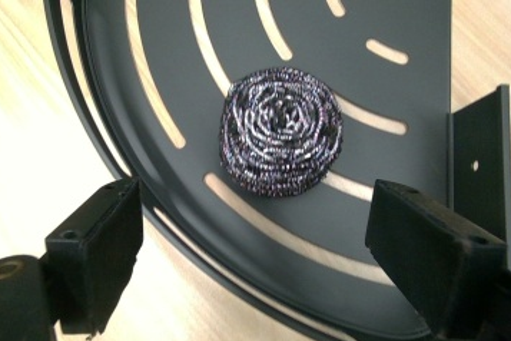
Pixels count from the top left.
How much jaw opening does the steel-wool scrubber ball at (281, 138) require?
5.3 centimeters

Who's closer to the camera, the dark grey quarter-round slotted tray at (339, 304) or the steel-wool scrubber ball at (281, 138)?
The steel-wool scrubber ball

